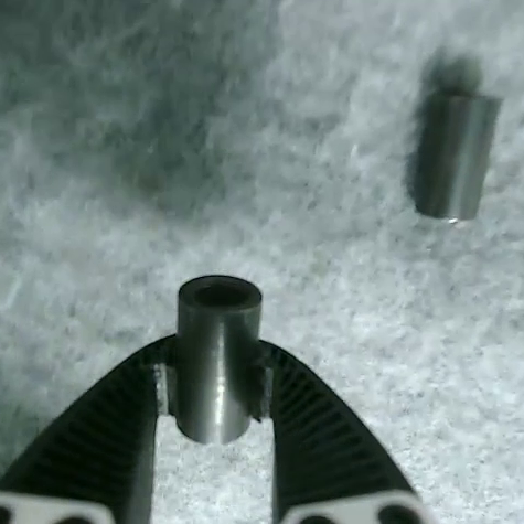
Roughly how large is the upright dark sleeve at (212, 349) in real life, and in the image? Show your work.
Physical size ≈ 3.7 cm
Edges: (208, 276), (217, 442)
Size in the image = √((217 − 208)² + (442 − 276)²) = 166 px
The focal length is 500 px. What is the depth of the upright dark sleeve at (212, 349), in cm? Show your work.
Distance = focal length × physical size ÷ size in the image = 500 × 3.7 ÷ 166 = 11.1 cm
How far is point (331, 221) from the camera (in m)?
0.158
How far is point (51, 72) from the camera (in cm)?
14.3
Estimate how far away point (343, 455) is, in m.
0.087
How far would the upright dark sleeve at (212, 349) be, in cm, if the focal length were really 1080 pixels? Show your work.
Distance = focal length × physical size ÷ size in the image = 1080 × 3.7 ÷ 166 = 24.1 cm
